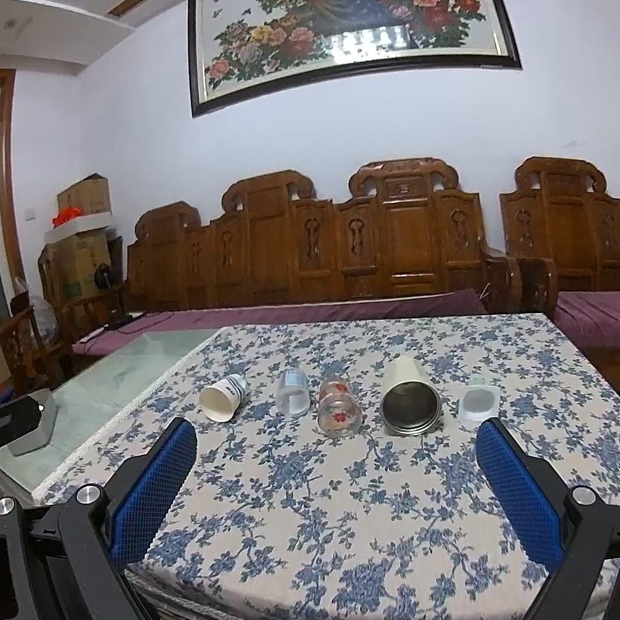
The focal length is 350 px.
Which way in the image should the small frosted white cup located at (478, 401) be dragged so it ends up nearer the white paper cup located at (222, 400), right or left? Left
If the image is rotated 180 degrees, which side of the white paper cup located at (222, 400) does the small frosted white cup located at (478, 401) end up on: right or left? Left
